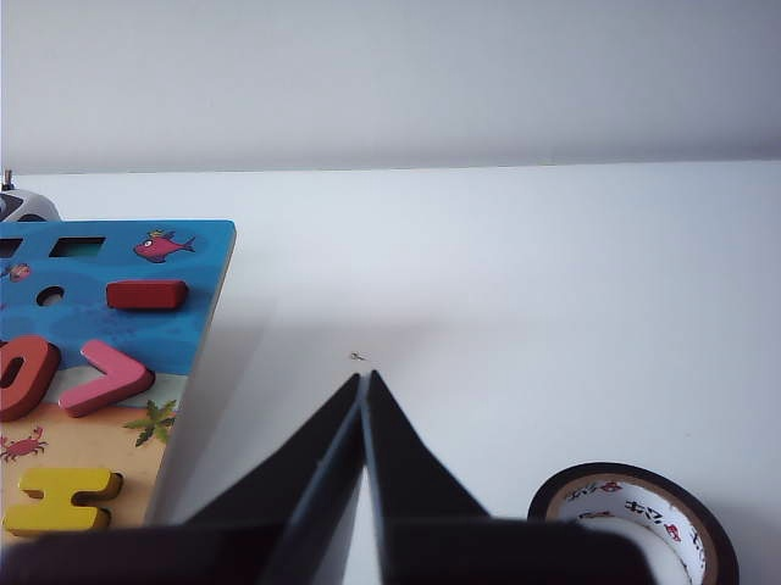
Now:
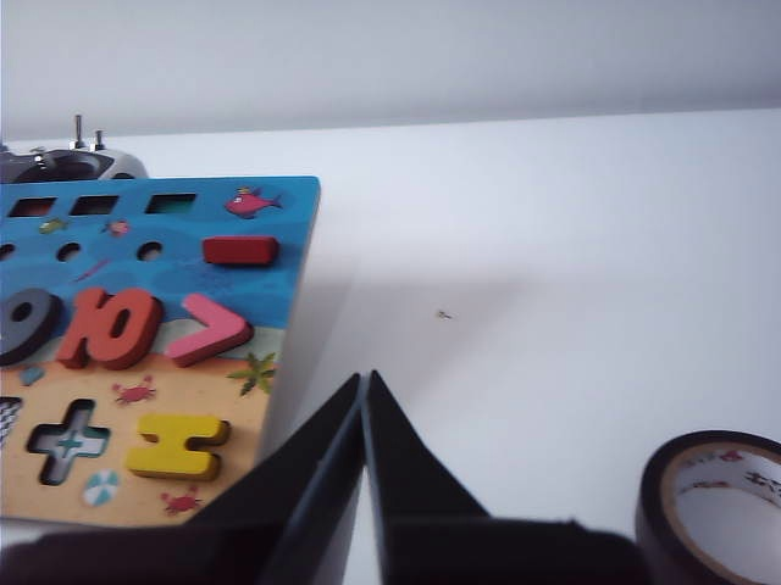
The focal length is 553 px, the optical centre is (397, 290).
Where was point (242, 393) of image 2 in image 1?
[137, 443]
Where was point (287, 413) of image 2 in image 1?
[186, 463]
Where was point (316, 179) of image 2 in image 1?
[232, 223]
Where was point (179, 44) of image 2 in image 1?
[104, 88]
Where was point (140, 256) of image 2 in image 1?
[40, 301]
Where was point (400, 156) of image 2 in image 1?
[325, 201]
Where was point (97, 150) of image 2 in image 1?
[4, 190]
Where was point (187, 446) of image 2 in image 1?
[74, 502]
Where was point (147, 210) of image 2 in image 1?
[51, 253]
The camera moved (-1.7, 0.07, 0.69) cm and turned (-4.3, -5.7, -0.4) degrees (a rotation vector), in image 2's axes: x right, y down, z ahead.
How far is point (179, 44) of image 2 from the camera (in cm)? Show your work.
Same point in image 1: (104, 88)
Lens distortion: small
With the camera's turn undone = (104, 88) rotated by (4.3, 5.7, 0.4) degrees = (165, 48)
Disparity in x = 165 − 179 = -14 px
Pixels from centre = 165 − 397 = -232 px
Depth = (focal length × move right − pixels from centre × move ahead) ÷ disparity = (553 × (-1.7) − (-232) × 0.69) ÷ (-14) = (-940.1 − (-160.08)) ÷ (-14) = -780.02 ÷ (-14) = 55.7 cm
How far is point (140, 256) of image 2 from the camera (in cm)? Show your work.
Same point in image 1: (40, 301)
Lens distortion: small
With the camera's turn undone = (40, 301) rotated by (4.3, 5.7, 0.4) degrees = (113, 258)
Disparity in x = 113 − 140 = -27 px
Pixels from centre = 113 − 397 = -284 px
Depth = (focal length × move right − pixels from centre × move ahead) ÷ disparity = (553 × (-1.7) − (-284) × 0.69) ÷ (-27) = (-940.1 − (-195.96)) ÷ (-27) = -744.14 ÷ (-27) = 27.6 cm
